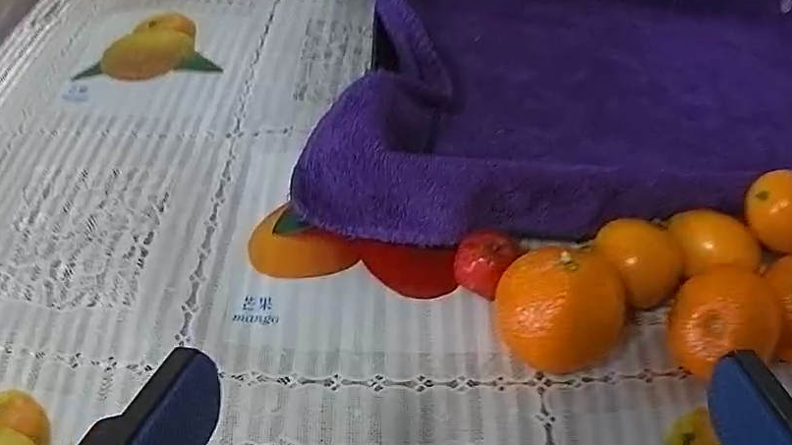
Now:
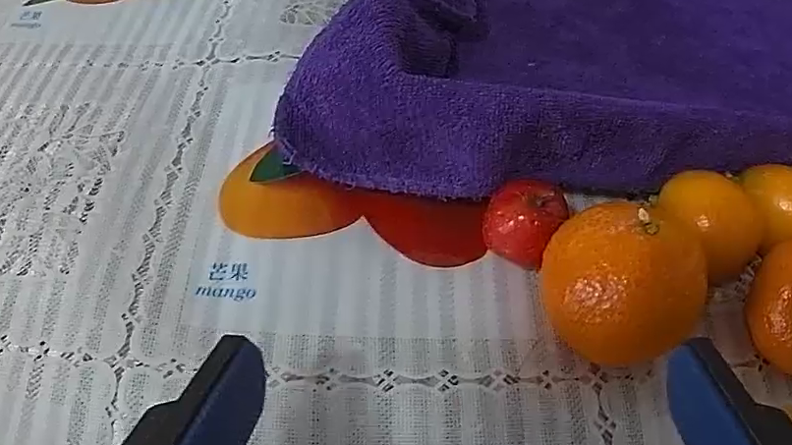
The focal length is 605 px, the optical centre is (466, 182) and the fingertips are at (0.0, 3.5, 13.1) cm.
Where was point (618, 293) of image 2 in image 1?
[546, 315]
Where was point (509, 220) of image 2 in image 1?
[471, 262]
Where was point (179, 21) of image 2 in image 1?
[208, 97]
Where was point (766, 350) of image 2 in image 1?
[685, 361]
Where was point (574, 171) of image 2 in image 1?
[527, 222]
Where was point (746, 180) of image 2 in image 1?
[672, 224]
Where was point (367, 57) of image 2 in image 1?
[360, 138]
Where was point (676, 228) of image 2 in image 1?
[595, 265]
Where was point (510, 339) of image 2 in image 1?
[473, 352]
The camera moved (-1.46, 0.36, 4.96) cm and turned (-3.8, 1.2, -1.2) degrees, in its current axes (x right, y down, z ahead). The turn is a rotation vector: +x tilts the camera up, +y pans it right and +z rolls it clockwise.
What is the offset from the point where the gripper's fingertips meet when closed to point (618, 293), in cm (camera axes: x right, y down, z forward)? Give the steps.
Same point in image 1: (546, 315)
Lens distortion: small
Without the rotation = (546, 315) rotated by (3.8, -1.2, 1.2) degrees = (530, 275)
Shift in x = 530 − 618 = -88 px
Pixels from centre = 530 − 466 = 64 px
Depth = (focal length × move right − pixels from centre × move ahead) ÷ shift = (605 × (-1.46) − 64 × 4.96) ÷ (-88) = (-883.3 − 317.44) ÷ (-88) = -1200.74 ÷ (-88) = 13.6 cm
Right of the camera = (x − centre x) × depth ÷ focal length = (618 − 466) × 13.6 ÷ 605 = 3.4 cm
Down from the camera = (y − centre y) × depth ÷ focal length = (293 − 182) × 13.6 ÷ 605 = 2.5 cm
Offset = (right, down, depth) − fingertips = (3.4, 2.5, 13.6) − (0.0, 3.5, 13.1) = (3.4, -1.0, 0.5) cm
Between the fingers? maybe
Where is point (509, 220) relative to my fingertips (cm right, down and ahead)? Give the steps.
Same point in image 1: (471, 262)
Lens distortion: small
Without the rotation = (471, 262) rotated by (3.8, -1.2, 1.2) degrees = (457, 221)
Shift in x = 457 − 509 = -52 px
Pixels from centre = 457 − 466 = -9 px
Depth = (focal length × move right − pixels from centre × move ahead) ÷ shift = (605 × (-1.46) − (-9) × 4.96) ÷ (-52) = (-883.3 − (-44.64)) ÷ (-52) = -838.66 ÷ (-52) = 16.1 cm
Right of the camera = (x − centre x) × depth ÷ focal length = (509 − 466) × 16.1 ÷ 605 = 1.1 cm
Down from the camera = (y − centre y) × depth ÷ focal length = (220 − 182) × 16.1 ÷ 605 = 1.0 cm
Offset = (right, down, depth) − fingertips = (1.1, 1.0, 16.1) − (0.0, 3.5, 13.1) = (1.1, -2.5, 3.0) cm
Between the fingers? no
